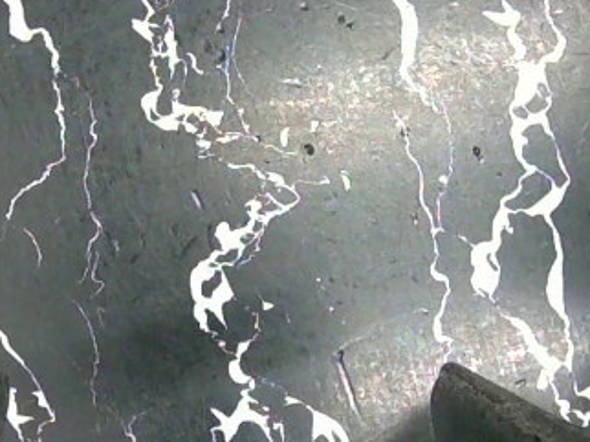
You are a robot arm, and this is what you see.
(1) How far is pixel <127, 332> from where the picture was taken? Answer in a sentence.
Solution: Seen from the camera, pixel <127, 332> lies at a depth of 27.4 cm.
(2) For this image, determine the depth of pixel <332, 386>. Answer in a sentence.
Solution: From where the picture was taken, pixel <332, 386> is about 28.0 cm away.
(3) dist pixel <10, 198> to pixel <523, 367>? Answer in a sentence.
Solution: The distance of pixel <10, 198> from pixel <523, 367> is about 21.0 cm.
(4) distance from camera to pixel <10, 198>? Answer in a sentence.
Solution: From where the picture was taken, pixel <10, 198> is about 27.1 cm away.
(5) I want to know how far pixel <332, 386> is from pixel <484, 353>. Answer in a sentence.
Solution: The real-world distance between pixel <332, 386> and pixel <484, 353> is approximately 6.0 cm.
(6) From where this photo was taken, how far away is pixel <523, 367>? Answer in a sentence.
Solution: In camera coordinates, pixel <523, 367> has a depth of 28.5 cm.
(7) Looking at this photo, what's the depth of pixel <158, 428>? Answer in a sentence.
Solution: Pixel <158, 428> appears at a camera distance of 27.4 cm.
